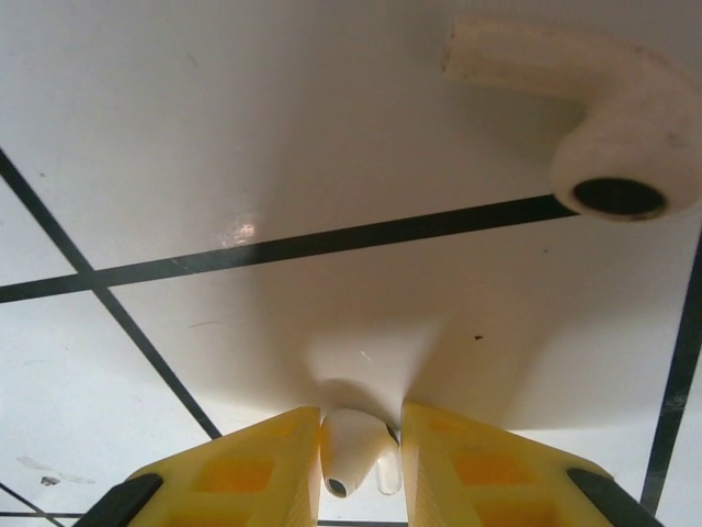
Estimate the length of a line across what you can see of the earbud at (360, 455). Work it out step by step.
Physical size ≈ 1.4 cm
Endpoints: (357, 410), (363, 482)
Apparent size = √((363 − 357)² + (482 − 410)²) = 72 px
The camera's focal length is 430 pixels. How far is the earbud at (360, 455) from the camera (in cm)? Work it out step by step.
Depth = focal length × physical size ÷ apparent size = 430 × 1.4 ÷ 72 = 8.4 cm
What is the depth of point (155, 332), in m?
0.09
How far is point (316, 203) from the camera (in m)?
0.06
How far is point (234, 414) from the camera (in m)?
0.10
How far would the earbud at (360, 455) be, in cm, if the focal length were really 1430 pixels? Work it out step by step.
Depth = focal length × physical size ÷ apparent size = 1430 × 1.4 ÷ 72 = 27.8 cm
